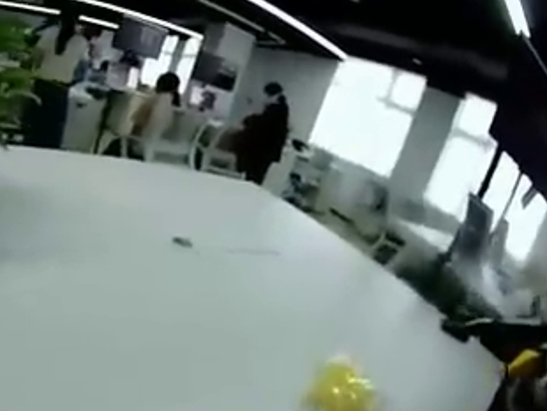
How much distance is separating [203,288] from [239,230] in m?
0.334

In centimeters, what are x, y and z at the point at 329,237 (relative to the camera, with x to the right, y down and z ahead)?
(17.7, 9.7, 117.4)

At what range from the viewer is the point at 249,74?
625.4cm

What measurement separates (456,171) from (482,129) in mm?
640

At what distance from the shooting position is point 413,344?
68.6 cm

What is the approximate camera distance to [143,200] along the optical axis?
819mm

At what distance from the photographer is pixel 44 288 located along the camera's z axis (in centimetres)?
38.6

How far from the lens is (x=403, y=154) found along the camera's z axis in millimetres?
4592

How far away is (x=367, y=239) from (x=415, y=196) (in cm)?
82.0

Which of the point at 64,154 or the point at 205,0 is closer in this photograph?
the point at 64,154

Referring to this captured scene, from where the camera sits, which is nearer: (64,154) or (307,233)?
(64,154)

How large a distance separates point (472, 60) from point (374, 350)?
415.5cm

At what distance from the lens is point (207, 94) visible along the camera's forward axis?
3714 mm

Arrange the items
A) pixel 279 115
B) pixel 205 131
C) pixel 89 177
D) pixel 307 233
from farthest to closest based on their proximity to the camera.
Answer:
pixel 279 115 → pixel 205 131 → pixel 307 233 → pixel 89 177

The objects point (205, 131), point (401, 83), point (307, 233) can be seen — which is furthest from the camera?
point (401, 83)

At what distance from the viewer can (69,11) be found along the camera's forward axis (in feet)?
6.978

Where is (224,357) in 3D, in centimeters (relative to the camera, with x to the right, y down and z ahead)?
(-5.4, 18.3, 42.4)

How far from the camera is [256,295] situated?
2.001ft

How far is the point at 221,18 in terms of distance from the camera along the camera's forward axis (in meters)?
5.574

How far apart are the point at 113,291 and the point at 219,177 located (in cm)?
93.1

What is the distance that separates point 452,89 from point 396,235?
2.928m

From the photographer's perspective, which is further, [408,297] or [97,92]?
[97,92]

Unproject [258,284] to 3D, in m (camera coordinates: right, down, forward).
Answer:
(-0.025, 0.140, 0.652)
